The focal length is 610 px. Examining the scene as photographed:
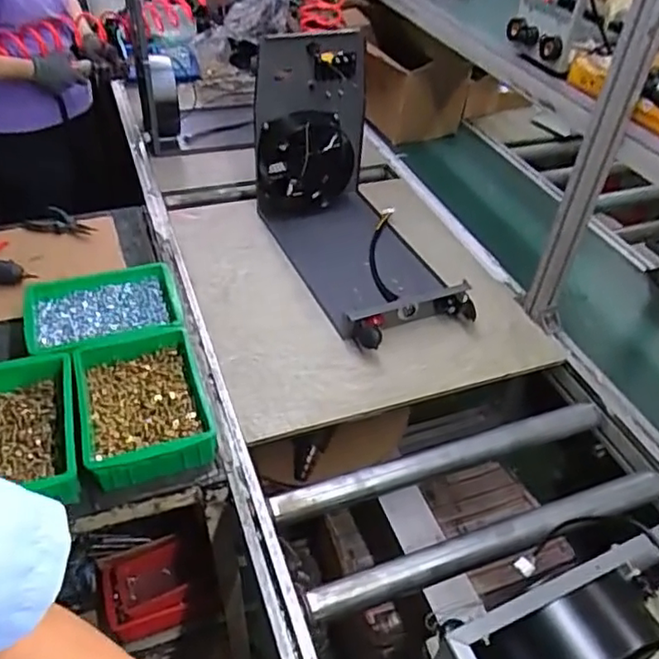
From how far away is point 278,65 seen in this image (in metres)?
1.278

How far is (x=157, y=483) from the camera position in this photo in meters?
0.866

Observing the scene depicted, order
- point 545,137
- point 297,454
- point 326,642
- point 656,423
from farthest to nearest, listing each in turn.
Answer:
point 545,137 → point 326,642 → point 297,454 → point 656,423

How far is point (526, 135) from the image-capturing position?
183.2 cm

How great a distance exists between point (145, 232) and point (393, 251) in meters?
0.543

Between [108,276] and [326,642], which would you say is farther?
[326,642]

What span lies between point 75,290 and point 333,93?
0.644 metres

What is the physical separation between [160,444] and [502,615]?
497mm

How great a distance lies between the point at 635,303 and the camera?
1275 mm

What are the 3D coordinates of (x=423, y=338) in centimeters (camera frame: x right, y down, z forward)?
(17.4, 1.6, 113.1)

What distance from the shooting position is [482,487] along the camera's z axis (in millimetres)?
1392

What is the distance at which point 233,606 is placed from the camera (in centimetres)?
112.6

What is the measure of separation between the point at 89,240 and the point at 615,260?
3.683 feet

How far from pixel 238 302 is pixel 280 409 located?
0.264 meters

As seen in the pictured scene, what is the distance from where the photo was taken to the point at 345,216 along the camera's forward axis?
4.604 feet

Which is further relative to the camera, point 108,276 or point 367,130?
point 367,130

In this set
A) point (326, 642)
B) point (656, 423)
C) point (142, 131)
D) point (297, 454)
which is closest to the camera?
point (656, 423)

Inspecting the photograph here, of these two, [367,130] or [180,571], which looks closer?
[180,571]

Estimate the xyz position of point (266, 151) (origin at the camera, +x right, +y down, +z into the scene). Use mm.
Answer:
(-135, -384, 1318)

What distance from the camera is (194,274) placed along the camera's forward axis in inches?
48.09

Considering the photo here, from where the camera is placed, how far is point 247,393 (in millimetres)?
1018

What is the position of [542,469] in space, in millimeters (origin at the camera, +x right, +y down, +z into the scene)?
(591, 389, 1696)

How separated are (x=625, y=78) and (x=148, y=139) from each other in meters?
1.121
